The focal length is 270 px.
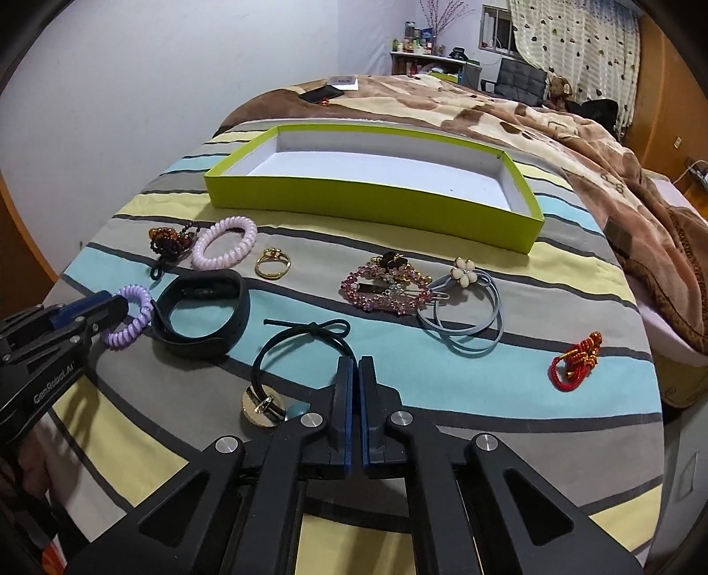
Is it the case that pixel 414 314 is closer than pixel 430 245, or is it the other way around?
pixel 414 314

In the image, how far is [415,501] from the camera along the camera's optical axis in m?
0.050

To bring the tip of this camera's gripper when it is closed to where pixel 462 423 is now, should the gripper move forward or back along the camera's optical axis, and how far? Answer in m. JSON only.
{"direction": "back", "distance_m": 0.022}

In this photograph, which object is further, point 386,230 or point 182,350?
point 386,230

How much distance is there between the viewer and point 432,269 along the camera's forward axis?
6.57 inches

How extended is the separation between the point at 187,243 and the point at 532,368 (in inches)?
9.71

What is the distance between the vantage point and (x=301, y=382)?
0.400 ft

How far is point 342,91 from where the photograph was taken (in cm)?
77.1

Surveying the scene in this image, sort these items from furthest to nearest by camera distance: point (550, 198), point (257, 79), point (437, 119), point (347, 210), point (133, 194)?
point (257, 79) → point (133, 194) → point (437, 119) → point (550, 198) → point (347, 210)

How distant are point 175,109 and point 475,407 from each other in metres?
1.630

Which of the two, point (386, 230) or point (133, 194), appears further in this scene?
point (133, 194)

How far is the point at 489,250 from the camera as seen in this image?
17.9 cm

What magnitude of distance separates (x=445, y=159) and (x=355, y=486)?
1.020ft

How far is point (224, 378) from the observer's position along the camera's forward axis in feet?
0.395

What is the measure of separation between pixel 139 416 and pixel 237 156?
0.806ft

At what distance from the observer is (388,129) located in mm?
266

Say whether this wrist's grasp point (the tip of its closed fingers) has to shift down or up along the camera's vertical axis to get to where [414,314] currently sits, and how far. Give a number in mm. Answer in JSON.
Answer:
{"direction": "up", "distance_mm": 27}

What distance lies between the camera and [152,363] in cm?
12.3

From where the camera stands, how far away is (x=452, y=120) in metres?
0.627

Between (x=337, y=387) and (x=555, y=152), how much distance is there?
2.771 ft

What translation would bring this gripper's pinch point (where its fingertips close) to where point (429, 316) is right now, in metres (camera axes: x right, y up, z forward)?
(0.041, 0.026, 0.016)

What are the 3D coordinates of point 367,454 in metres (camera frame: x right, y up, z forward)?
(0.004, -0.044, 0.068)

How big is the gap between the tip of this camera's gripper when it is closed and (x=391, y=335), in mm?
27

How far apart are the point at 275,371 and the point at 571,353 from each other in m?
0.164

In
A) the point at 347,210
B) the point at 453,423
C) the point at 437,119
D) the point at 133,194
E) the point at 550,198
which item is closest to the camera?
the point at 453,423

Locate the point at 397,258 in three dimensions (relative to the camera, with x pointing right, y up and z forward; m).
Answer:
(0.027, 0.023, 0.159)

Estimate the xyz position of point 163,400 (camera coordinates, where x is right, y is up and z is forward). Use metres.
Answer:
(-0.098, -0.053, 0.109)
